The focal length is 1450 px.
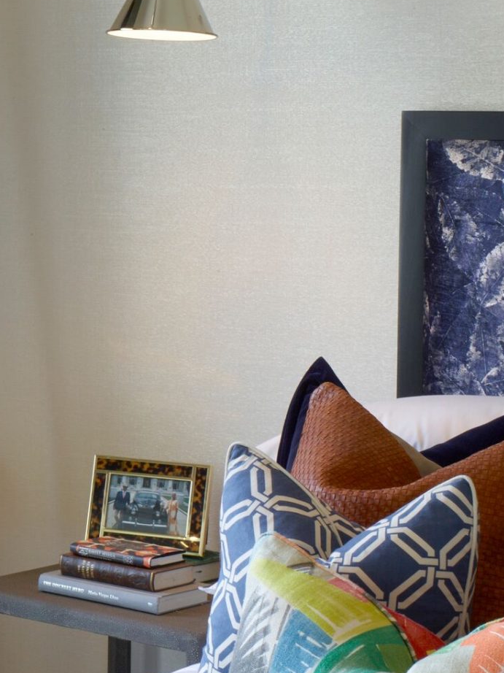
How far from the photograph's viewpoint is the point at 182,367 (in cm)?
294

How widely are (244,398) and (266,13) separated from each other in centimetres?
74

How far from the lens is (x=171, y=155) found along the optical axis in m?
2.94

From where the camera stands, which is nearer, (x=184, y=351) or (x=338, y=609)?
(x=338, y=609)

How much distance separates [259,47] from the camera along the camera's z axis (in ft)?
9.21

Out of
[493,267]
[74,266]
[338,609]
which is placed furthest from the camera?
[74,266]

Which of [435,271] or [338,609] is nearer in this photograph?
[338,609]

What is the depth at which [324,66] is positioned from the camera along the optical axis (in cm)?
273

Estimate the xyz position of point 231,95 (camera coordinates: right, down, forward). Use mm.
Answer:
(-40, -471, 2855)

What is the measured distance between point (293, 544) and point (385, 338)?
106 centimetres

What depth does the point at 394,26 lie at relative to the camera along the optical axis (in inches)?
104

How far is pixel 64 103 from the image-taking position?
308 cm

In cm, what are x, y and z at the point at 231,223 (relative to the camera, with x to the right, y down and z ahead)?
(-4, -22, 287)

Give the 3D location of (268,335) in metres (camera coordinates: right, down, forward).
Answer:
(0.03, 0.00, 2.82)

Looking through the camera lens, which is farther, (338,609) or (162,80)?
(162,80)

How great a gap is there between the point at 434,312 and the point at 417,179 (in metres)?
0.24

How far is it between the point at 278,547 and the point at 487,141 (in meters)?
1.13

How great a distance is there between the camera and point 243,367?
9.38ft

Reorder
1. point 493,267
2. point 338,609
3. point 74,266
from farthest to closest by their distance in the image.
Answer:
point 74,266
point 493,267
point 338,609

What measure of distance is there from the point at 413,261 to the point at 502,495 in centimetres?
82

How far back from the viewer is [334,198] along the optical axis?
2737 mm

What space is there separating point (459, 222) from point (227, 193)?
1.70ft

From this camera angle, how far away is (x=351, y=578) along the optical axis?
1.69m
